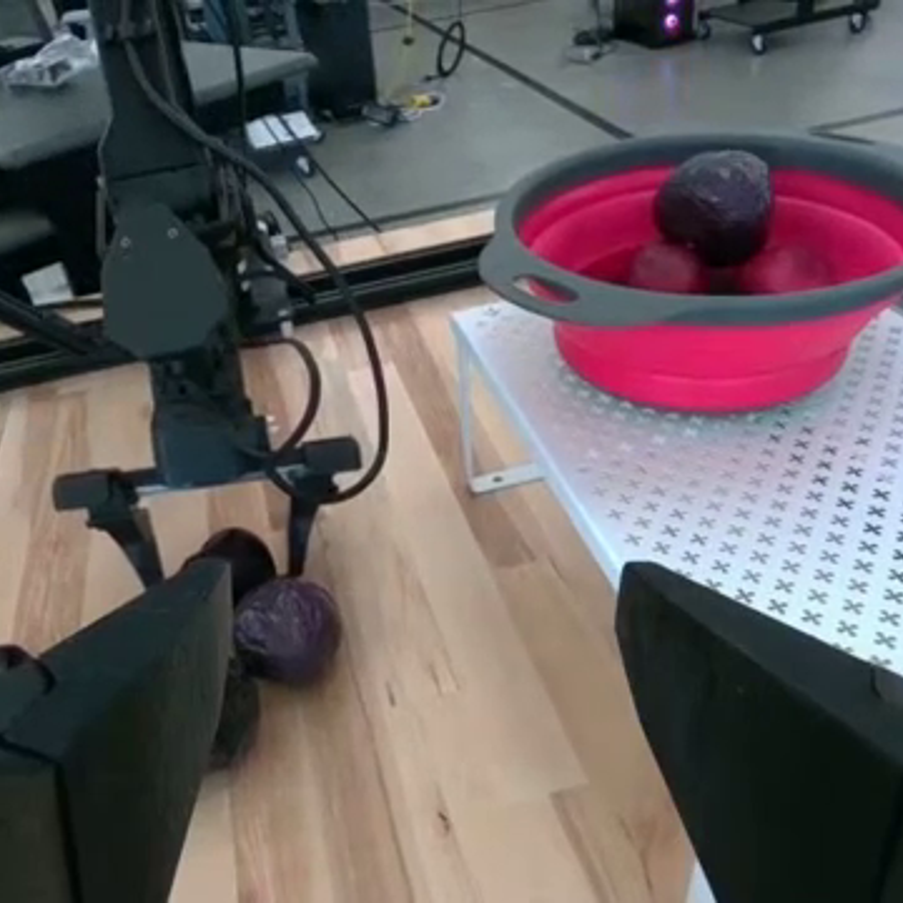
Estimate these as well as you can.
**Suppose the photo fades out column by column, beginning on the right. Is the plum near 713,199 gone before the middle of the picture?**
Yes

**Should a planner that only sees the left half of the picture be able to grasp the dark red fruit near 786,272?**
No

